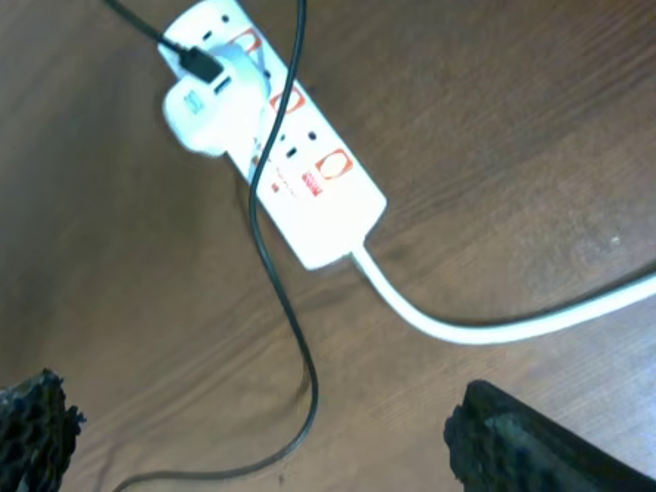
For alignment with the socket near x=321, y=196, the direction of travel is right.
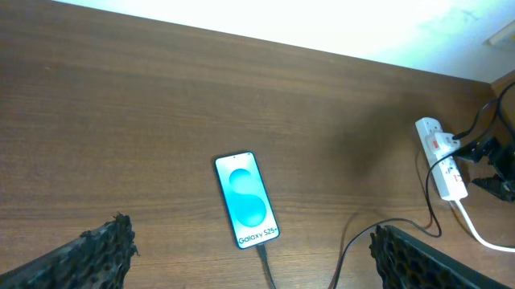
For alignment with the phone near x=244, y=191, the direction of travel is left.
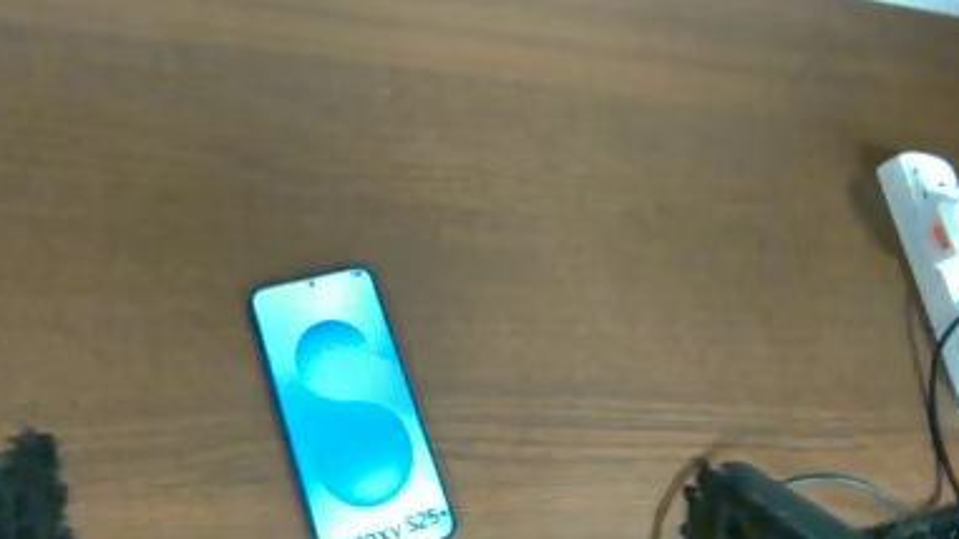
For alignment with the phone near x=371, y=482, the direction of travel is left.
